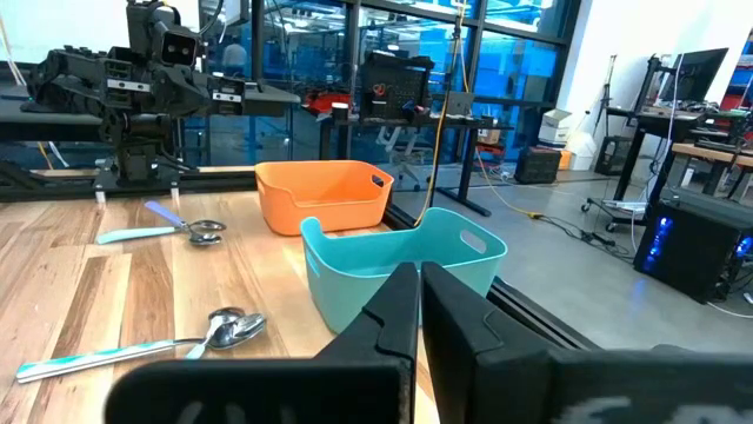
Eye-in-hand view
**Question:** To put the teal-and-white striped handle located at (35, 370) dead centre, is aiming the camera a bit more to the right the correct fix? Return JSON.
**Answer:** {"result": "no"}

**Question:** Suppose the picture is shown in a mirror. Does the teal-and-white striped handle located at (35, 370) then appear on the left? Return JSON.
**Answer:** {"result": "no"}

